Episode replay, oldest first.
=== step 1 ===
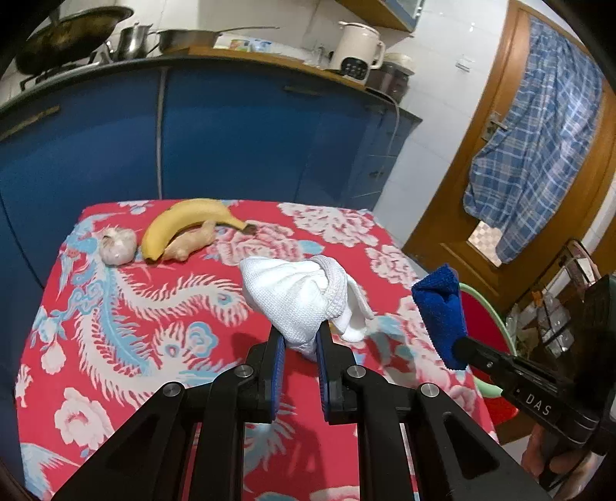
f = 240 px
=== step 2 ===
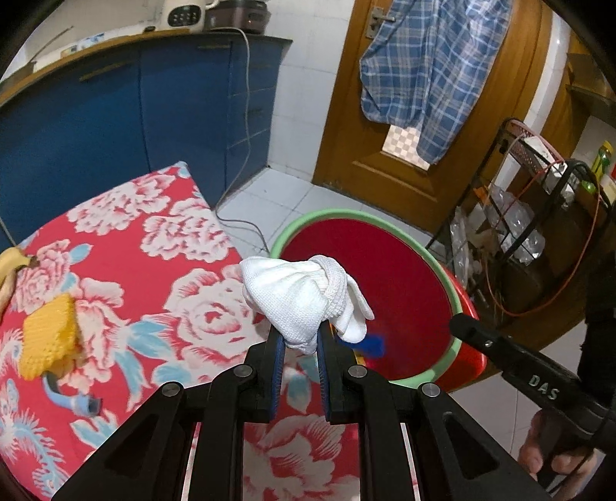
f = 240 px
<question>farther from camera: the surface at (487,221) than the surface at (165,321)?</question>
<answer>Yes.</answer>
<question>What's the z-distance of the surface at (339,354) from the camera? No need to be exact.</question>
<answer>About 89 mm.</answer>
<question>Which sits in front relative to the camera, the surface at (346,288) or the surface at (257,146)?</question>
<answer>The surface at (346,288).</answer>
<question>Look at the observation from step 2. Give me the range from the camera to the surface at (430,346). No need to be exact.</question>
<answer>About 267 mm.</answer>
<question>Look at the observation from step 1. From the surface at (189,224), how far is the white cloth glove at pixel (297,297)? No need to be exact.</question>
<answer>About 251 mm.</answer>
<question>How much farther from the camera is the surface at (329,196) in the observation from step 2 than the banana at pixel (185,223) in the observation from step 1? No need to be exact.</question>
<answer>975 mm.</answer>
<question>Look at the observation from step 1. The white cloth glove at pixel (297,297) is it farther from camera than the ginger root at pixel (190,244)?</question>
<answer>No.</answer>
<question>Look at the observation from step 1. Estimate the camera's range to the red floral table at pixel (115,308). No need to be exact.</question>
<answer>About 195 mm.</answer>
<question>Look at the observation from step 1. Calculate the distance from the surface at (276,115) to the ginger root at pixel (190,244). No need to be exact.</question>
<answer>About 447 mm.</answer>
